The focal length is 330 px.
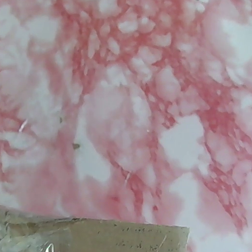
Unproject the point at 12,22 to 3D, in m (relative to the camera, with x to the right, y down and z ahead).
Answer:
(-0.132, -0.131, 0.372)

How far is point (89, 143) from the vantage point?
0.297 m

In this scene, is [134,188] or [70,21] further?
[70,21]

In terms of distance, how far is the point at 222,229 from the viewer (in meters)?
0.252

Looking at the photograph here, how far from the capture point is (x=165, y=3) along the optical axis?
13.51 inches

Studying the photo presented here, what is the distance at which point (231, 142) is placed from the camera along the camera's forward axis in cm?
27.7

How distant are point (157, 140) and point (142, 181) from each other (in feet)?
0.128

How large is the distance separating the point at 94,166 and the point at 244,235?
14.4 cm

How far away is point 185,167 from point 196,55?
0.371 feet

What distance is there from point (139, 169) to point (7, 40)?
22.1 cm

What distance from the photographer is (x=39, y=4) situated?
1.231ft

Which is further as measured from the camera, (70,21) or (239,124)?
(70,21)

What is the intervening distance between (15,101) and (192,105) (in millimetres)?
177

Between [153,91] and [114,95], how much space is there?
0.036 metres

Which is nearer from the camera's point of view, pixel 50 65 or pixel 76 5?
pixel 50 65

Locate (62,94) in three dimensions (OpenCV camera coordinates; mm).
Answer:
(-62, -32, 321)

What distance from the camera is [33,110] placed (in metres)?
0.320

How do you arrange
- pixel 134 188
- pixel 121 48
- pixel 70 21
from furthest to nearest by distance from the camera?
pixel 70 21, pixel 121 48, pixel 134 188

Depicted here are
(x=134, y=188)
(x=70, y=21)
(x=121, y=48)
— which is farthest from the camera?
(x=70, y=21)

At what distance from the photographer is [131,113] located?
301mm

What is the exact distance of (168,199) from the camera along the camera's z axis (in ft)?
0.878

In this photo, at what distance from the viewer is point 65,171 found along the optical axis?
29.1cm

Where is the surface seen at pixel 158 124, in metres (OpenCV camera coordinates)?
(0.029, -0.001, 0.293)
